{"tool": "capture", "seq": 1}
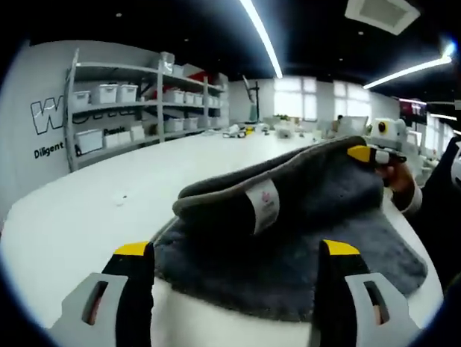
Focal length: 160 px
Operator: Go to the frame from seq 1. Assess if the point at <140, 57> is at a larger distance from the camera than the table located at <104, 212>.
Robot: Yes
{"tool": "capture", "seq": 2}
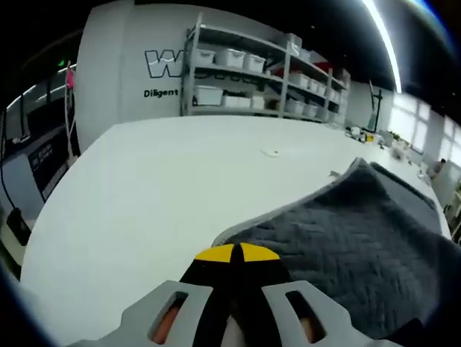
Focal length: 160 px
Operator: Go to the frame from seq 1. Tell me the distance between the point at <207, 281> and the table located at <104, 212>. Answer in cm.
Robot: About 25 cm.
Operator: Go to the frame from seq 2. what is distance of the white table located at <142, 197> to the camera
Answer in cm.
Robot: I'd estimate 18 cm.
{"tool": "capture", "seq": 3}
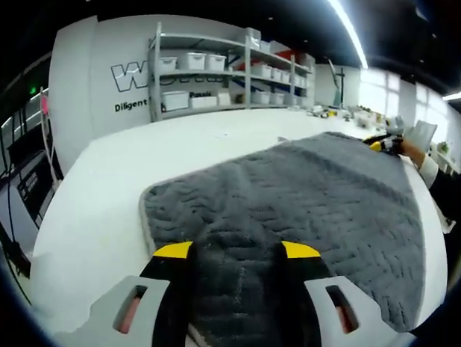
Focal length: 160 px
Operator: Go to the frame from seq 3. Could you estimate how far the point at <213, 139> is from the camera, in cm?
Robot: Depth: 41 cm.
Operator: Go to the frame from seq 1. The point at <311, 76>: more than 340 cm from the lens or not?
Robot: Yes
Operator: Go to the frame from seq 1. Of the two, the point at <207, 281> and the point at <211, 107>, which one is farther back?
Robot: The point at <211, 107> is deeper.
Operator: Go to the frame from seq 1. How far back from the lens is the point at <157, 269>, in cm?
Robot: It's 13 cm away.
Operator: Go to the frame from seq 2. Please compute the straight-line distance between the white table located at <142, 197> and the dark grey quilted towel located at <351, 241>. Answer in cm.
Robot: approx 26 cm
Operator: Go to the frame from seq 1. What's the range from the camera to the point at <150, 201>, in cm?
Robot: It's 28 cm away.
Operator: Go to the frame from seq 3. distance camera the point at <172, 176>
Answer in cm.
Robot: The depth is 24 cm.
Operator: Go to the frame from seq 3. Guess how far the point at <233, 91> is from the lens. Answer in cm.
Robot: 297 cm from the camera.
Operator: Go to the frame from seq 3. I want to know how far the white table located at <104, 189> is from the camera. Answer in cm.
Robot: Looks like 20 cm.
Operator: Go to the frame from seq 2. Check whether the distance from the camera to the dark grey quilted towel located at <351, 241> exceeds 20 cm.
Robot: No
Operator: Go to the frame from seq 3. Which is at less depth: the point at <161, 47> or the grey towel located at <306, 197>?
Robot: That would be the grey towel located at <306, 197>.
